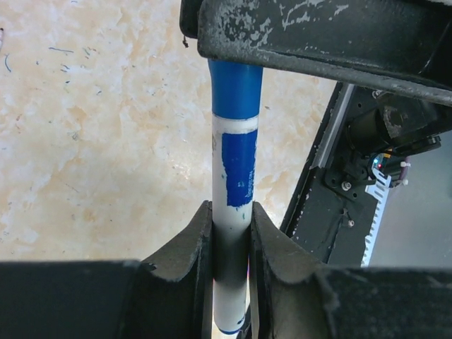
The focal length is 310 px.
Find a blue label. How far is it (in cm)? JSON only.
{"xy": [239, 144], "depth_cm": 9.6}
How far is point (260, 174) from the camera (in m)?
0.40
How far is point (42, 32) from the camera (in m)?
0.34
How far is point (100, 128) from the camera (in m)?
0.34
